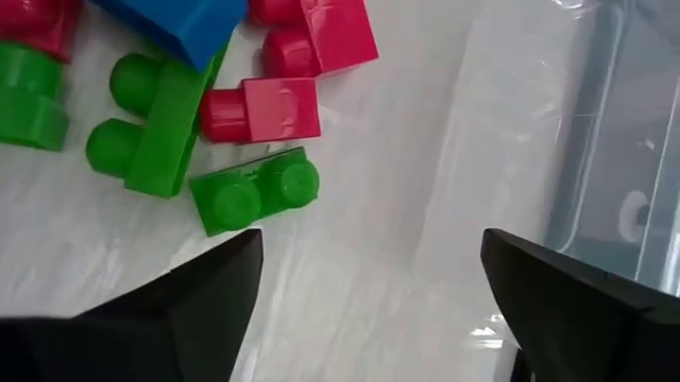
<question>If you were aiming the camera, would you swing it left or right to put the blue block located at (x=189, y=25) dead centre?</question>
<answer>left</answer>
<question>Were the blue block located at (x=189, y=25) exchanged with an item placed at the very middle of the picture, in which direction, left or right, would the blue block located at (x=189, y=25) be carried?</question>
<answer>right</answer>
